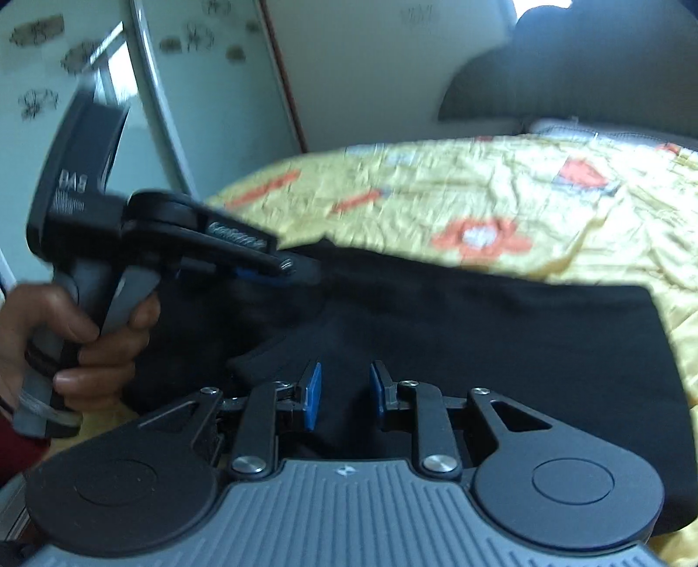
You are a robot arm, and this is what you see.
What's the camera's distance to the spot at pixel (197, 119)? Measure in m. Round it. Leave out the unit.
1.06

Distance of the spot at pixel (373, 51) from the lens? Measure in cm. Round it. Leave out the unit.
118

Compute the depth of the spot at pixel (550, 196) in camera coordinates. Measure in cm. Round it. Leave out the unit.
38

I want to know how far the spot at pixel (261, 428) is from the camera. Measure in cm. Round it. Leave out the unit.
7

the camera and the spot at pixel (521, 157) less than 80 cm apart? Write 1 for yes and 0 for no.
1

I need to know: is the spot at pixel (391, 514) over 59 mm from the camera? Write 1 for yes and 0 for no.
0

